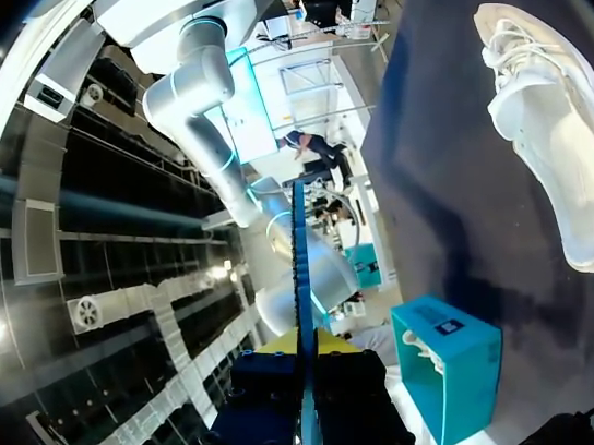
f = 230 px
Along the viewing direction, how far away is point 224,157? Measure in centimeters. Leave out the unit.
46.7

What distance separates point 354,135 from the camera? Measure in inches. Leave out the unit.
122.2

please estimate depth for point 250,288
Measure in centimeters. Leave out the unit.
706.6

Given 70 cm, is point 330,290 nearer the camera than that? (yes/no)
Yes

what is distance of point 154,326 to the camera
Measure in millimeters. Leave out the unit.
3626

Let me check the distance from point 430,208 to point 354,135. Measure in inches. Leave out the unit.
114.5

